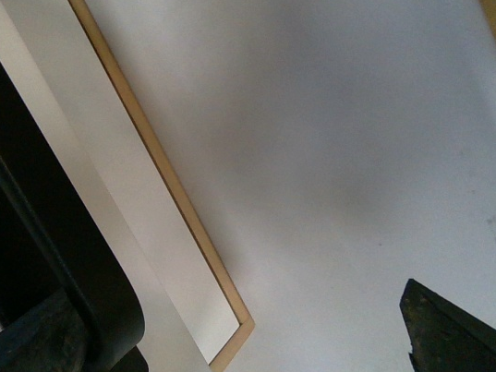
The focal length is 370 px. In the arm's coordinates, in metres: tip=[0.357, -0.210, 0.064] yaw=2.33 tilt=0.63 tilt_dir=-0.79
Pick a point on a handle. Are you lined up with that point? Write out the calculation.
Handle: pixel (18, 221)
Spot straight below the gripper: (372, 160)
Error right in the picture ≈ -0.045 m
Error up in the picture ≈ 0.022 m, after correcting for the viewing angle (in raw pixels, the point is below the landing spot)
Picture right, in the arm's axes = (cos(yaw), sin(yaw)) = (cos(2.33), sin(2.33)) = (-0.688, 0.725)
Picture up, in the arm's axes = (-sin(yaw), cos(yaw)) = (-0.725, -0.688)
Move = error right × picture right + error up × picture up = -0.045 × (-0.688, 0.725) + 0.022 × (-0.725, -0.688) = (0.015, -0.048) m
Target = tip + move = (0.357, -0.210) + (0.015, -0.048) = (0.372, -0.258) m
Distance to move = √(0.015² + (-0.048)²) = 0.050 m
Lined up (within 0.02 m)? 0.050 ≥ 0.02, so no
